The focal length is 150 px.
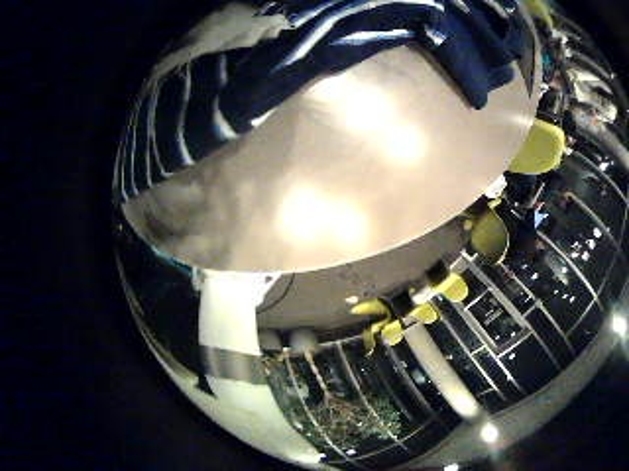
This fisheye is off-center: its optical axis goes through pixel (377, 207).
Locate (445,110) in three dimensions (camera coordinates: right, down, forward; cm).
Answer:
(5.7, -8.1, 10.4)

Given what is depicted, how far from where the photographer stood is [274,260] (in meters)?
0.110

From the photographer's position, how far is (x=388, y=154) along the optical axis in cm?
10.5

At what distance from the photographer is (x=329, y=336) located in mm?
2389

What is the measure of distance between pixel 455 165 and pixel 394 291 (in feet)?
9.114

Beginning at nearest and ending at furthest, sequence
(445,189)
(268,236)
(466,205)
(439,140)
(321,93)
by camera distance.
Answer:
(321,93) → (268,236) → (439,140) → (445,189) → (466,205)

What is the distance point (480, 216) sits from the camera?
120.1 cm

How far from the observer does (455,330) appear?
8.171 feet

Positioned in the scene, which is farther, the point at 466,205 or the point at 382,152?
the point at 466,205

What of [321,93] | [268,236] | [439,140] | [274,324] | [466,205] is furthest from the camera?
[274,324]

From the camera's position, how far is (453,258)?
9.504ft

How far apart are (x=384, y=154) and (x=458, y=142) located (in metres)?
0.086

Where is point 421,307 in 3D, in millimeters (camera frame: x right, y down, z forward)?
(885, 2008, 2548)

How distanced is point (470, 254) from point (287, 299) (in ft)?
11.397

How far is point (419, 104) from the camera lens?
0.092 meters

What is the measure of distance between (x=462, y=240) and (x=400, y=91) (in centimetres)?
307.7

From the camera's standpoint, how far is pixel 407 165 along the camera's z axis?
0.119 meters

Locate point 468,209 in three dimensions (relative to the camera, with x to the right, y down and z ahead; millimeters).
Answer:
(1084, 19, 1584)

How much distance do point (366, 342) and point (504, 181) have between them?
9.647 ft

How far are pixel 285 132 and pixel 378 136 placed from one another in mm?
58

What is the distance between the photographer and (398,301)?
2574 mm

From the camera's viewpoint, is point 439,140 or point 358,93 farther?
point 439,140

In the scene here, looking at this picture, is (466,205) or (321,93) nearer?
(321,93)
